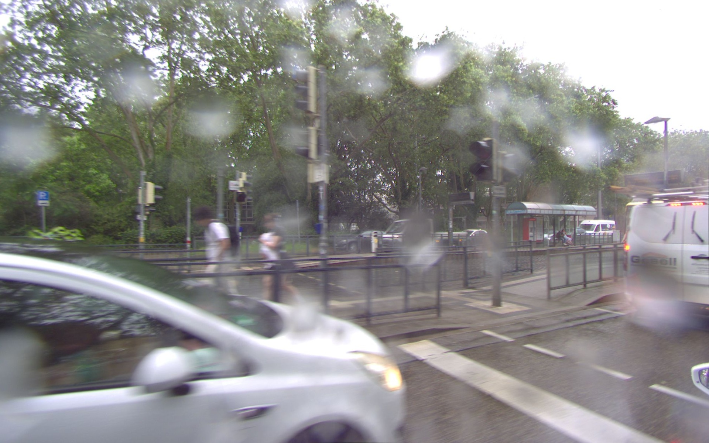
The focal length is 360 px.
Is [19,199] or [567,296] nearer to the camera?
[567,296]

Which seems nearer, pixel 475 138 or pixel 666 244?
pixel 666 244

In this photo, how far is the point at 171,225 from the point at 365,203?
15918 millimetres

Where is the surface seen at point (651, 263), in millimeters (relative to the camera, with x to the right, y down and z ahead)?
(4814, 621, 5949)

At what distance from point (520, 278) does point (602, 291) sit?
2.41 metres

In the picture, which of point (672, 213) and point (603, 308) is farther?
point (603, 308)

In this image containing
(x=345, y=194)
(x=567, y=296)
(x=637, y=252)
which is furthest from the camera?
(x=345, y=194)

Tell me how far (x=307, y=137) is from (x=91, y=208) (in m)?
24.4

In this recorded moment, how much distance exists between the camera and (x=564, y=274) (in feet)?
26.8

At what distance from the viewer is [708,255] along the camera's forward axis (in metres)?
5.33

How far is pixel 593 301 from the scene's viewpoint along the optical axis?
640 centimetres

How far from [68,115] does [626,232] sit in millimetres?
26467

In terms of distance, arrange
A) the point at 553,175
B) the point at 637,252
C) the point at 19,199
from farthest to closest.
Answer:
1. the point at 553,175
2. the point at 19,199
3. the point at 637,252

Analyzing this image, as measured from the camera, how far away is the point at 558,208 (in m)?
25.1

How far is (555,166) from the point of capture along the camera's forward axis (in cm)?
4017

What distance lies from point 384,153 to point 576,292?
31.1 m

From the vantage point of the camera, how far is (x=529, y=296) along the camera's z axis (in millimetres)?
7377

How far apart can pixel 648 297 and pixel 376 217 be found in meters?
31.9

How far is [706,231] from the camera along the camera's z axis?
539cm

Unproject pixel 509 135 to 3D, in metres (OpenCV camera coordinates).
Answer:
(2.83, -1.58, 6.75)

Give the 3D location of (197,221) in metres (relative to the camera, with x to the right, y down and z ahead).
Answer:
(-11.24, -0.16, 25.49)

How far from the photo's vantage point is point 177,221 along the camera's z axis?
26.5 m

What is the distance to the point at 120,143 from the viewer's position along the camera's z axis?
26715 millimetres
